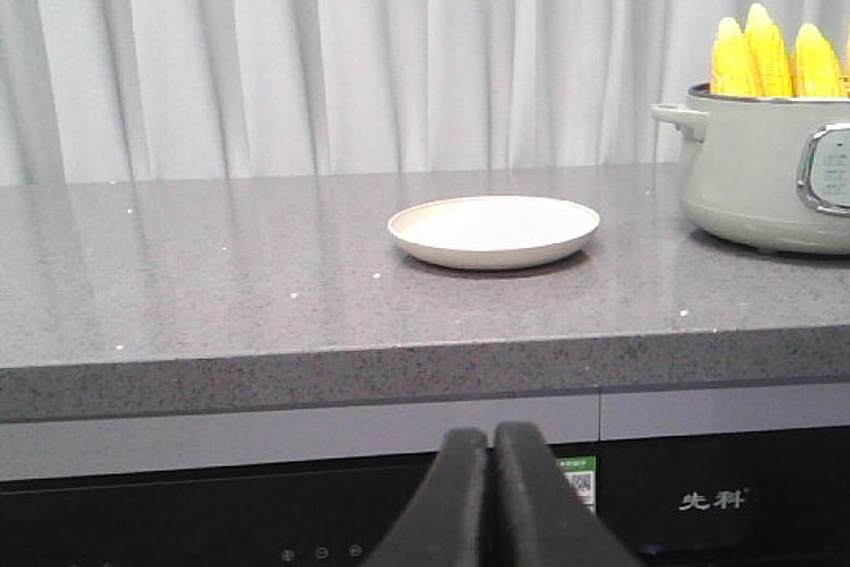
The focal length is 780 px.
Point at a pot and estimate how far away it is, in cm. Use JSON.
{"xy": [816, 176], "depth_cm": 62.6}
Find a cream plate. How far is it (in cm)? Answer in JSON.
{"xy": [479, 231], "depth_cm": 77.7}
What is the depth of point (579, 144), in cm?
115.2
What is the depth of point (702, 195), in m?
0.71
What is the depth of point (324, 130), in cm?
112.4
